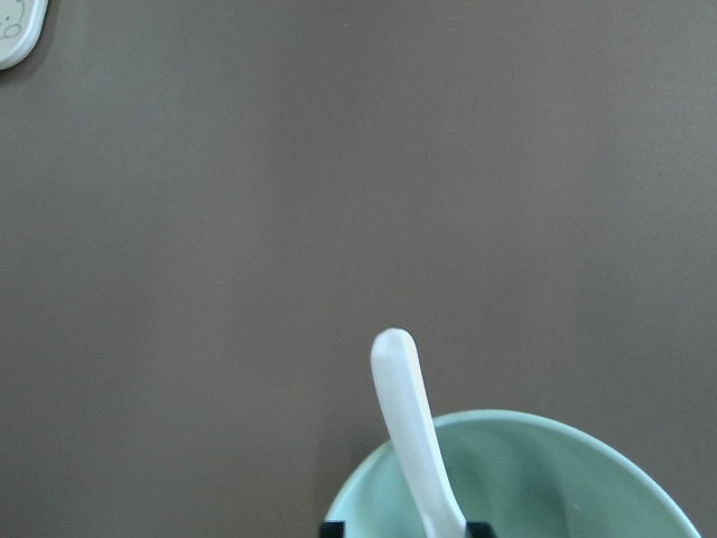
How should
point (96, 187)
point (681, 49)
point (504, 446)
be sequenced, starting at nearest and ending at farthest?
point (504, 446)
point (681, 49)
point (96, 187)

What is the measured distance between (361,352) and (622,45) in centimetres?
19.9

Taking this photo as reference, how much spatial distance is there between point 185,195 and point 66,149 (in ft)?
0.379

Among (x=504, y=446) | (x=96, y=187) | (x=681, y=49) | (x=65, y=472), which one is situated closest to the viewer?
(x=504, y=446)

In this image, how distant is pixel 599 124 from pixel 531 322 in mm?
101

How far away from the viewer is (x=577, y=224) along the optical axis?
0.240m

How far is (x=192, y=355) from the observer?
28.7cm

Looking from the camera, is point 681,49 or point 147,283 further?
point 147,283

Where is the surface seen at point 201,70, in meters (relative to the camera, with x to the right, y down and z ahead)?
(-0.105, -0.130, 0.341)

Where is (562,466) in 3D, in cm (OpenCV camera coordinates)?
(7.6, 7.5, 19.4)

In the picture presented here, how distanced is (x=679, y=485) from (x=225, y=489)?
0.203 metres

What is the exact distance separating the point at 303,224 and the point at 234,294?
54 millimetres

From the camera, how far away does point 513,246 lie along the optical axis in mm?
246

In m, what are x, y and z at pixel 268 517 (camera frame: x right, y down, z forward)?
(-0.044, 0.121, 0.250)

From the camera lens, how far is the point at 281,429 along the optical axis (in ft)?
0.850

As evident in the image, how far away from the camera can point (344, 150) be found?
11.41 inches

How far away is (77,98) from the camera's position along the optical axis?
374 mm

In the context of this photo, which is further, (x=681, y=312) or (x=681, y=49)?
(x=681, y=49)

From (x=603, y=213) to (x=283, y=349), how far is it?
16.9 centimetres

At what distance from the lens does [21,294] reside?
1.116 ft

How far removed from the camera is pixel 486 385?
0.768 ft

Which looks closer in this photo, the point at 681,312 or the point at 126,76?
the point at 681,312

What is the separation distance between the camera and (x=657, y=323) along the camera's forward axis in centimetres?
21.9
